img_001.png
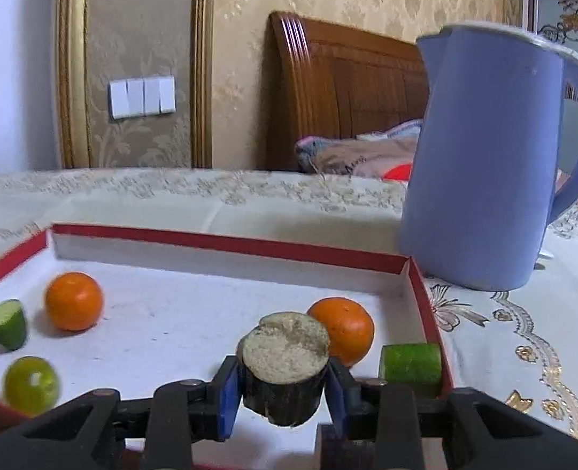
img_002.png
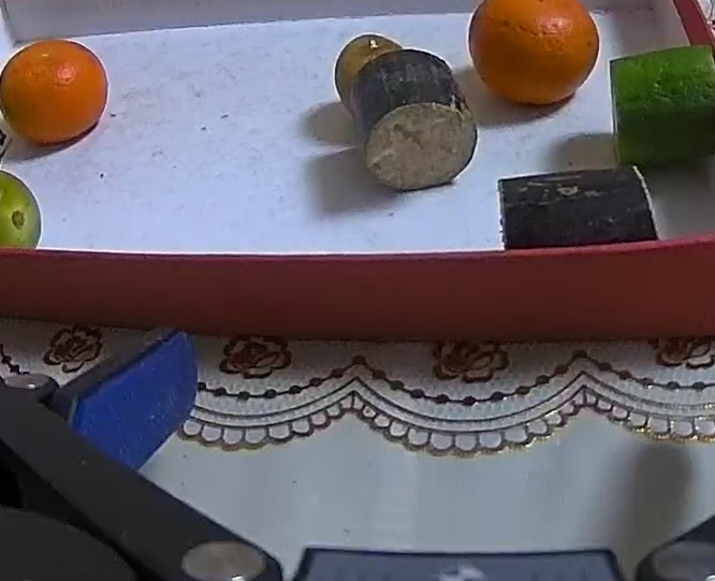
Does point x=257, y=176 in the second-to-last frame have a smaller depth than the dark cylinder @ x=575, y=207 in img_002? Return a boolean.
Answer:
False
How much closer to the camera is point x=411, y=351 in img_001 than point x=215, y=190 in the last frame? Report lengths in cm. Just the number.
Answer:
5.6
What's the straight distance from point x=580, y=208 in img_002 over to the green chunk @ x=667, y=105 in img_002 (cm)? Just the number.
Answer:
5.9
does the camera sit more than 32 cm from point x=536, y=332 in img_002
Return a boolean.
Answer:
False
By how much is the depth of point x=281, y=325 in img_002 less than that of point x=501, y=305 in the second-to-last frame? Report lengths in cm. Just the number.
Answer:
10.8
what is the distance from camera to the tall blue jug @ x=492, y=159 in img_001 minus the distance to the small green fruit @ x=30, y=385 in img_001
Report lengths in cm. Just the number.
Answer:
13.8
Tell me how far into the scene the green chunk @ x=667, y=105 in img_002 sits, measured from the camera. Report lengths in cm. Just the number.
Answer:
20.4
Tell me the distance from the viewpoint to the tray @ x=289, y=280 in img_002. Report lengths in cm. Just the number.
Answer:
17.9
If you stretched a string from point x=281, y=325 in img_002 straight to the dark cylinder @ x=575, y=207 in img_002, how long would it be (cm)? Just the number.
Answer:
7.5
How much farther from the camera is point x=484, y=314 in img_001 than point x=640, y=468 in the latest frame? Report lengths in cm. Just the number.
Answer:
13.0
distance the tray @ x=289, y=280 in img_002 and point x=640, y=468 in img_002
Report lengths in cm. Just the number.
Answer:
8.6
